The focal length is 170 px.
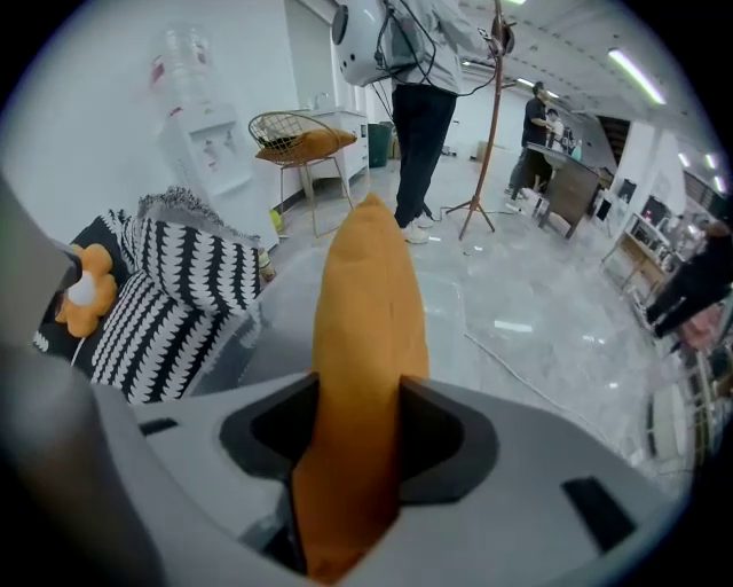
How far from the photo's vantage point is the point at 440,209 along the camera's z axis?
4.346 feet

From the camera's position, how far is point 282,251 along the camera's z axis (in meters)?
0.997

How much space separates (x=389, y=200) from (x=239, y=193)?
3.984 ft

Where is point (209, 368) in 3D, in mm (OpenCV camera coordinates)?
(-321, 161, 284)

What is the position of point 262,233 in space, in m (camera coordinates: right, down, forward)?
(-0.556, -0.344, 0.897)

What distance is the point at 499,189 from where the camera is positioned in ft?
6.178

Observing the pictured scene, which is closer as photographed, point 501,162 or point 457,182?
point 457,182

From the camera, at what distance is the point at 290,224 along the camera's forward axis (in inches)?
48.71

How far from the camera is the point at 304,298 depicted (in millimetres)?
507

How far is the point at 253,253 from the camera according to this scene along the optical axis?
16.43 inches

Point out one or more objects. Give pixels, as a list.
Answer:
- orange pillow [368, 308]

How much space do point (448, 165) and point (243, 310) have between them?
4087 millimetres

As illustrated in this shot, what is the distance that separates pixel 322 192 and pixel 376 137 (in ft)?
4.552

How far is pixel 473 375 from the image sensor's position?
1.590ft

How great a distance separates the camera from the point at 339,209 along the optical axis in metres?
1.351

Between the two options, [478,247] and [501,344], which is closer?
[501,344]

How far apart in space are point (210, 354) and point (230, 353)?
0.048 meters

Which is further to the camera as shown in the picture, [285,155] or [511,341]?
[285,155]
